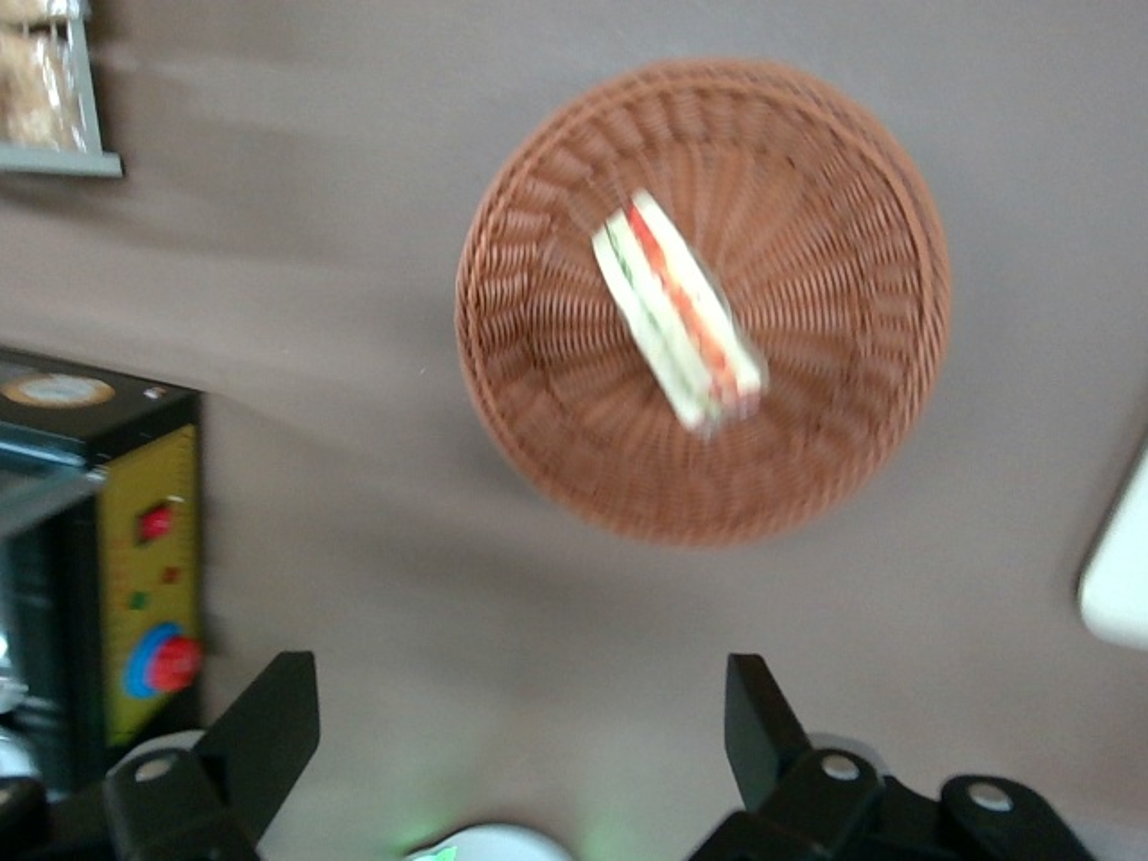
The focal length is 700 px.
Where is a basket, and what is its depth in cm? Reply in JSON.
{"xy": [537, 431], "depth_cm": 47.3}
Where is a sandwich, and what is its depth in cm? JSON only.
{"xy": [680, 320], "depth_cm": 37.3}
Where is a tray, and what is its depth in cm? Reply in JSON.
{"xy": [1120, 573], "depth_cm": 49.4}
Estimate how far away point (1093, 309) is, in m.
0.440
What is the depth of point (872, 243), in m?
0.416
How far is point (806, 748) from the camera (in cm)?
11.3
